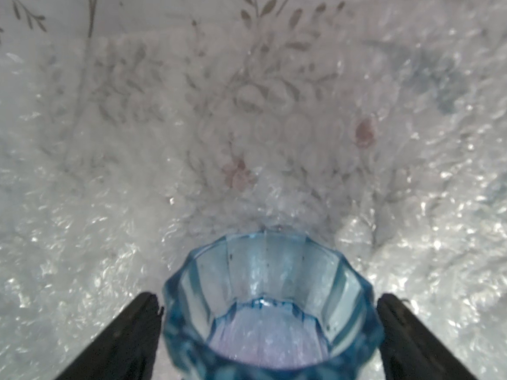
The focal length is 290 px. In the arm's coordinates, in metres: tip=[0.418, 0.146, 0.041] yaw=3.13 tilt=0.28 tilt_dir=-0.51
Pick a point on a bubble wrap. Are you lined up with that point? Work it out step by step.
Bubble wrap: pixel (465, 140)
Where the gripper would land: (284, 257)
Offset right in the image: about 0.056 m
Offset up in the image: about 0.052 m
Image right, in the arm's axes = (cos(yaw), sin(yaw)) = (cos(3.13), sin(3.13)) = (-1.000, 0.012)
Image up, in the arm's axes = (-sin(yaw), cos(yaw)) = (-0.012, -1.000)
Move = offset right * image right + offset up * image up = 0.056 * (-1.000, 0.012) + 0.052 * (-0.012, -1.000) = (-0.057, -0.051) m
Target = tip + move = (0.418, 0.146) + (-0.057, -0.051) = (0.361, 0.095) m
Length of the move = sqrt((-0.057)^2 + (-0.051)^2) = 0.076 m
Lined up (within 0.02 m)? 0.076 >= 0.02, so no
